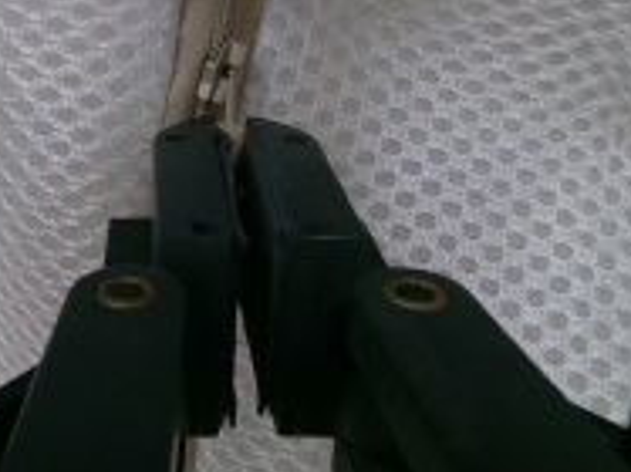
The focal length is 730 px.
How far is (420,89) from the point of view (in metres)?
0.114

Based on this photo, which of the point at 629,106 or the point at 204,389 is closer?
the point at 204,389

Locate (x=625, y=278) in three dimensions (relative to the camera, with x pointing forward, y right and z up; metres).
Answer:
(0.116, 0.044, -0.006)

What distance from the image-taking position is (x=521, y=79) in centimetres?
11.4

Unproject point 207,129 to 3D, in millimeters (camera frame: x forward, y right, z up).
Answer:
(97, -15, 14)

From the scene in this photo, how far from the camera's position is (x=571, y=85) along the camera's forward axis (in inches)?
4.50

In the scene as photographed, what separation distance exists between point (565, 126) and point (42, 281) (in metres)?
0.084

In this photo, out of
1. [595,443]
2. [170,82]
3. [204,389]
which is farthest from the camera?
[170,82]

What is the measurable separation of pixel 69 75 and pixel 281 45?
33 mm

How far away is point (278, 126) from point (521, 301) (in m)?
0.046

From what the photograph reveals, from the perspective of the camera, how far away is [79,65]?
0.106 meters

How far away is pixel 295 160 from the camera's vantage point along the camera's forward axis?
89mm

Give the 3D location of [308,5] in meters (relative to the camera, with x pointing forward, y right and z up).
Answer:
(0.104, -0.001, 0.033)

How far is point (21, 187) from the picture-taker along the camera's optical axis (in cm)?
11.3

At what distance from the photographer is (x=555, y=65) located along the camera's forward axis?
11.4 cm

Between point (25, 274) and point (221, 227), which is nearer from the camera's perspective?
point (221, 227)

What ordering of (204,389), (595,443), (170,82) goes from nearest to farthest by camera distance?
1. (595,443)
2. (204,389)
3. (170,82)

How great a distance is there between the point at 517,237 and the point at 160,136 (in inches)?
2.20

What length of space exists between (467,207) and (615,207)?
0.068 ft

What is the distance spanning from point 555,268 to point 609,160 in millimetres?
18

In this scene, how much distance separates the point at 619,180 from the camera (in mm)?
116

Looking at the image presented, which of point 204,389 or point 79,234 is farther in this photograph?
point 79,234

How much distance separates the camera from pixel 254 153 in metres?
0.091
